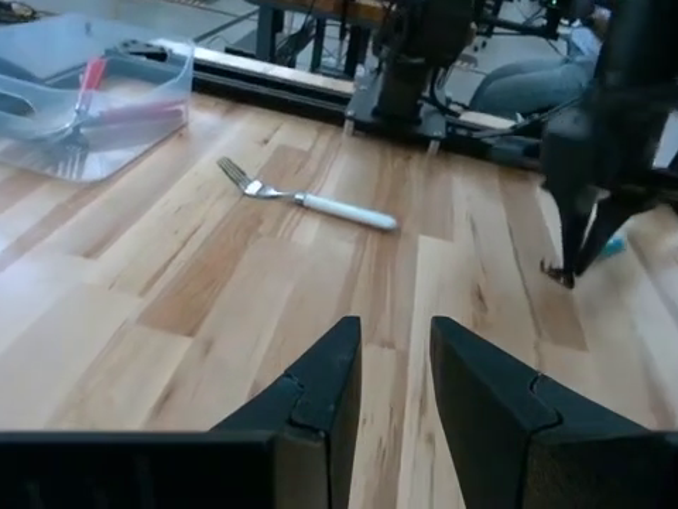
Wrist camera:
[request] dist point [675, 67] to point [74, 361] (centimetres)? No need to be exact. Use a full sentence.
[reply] Measured in 3D, the distance from point [675, 67] to point [74, 361] is 41 centimetres.
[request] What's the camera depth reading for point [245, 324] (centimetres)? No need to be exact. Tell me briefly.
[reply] Point [245, 324] has a depth from the camera of 30 centimetres.
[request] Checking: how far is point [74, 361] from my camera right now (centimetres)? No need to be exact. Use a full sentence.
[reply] From the look of it, point [74, 361] is 26 centimetres from the camera.
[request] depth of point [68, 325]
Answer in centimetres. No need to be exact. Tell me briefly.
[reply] The z-distance from the camera to point [68, 325] is 27 centimetres.
